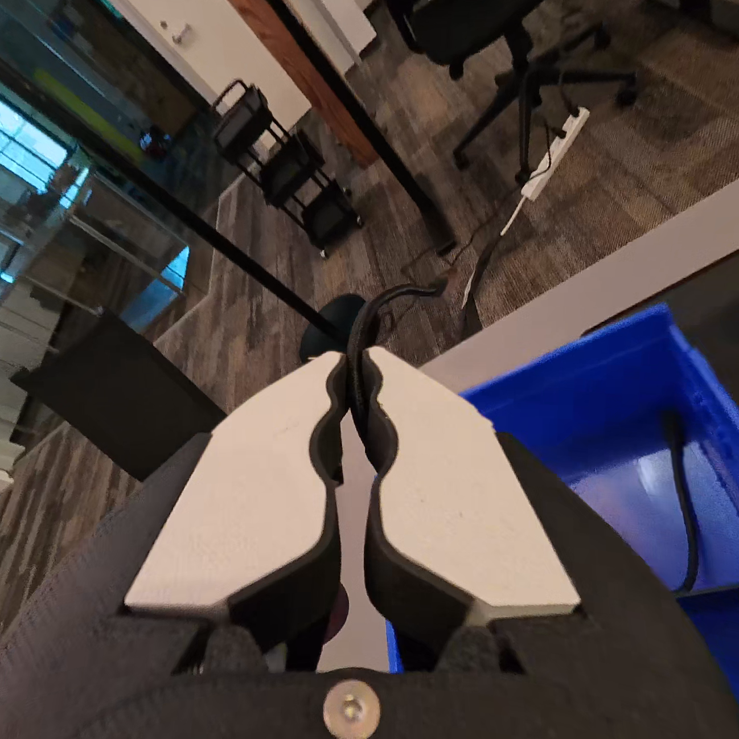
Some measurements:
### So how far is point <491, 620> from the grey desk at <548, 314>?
~41 cm

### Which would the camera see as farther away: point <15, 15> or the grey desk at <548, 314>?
point <15, 15>

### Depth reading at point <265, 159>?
~372 cm

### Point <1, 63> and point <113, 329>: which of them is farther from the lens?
point <1, 63>

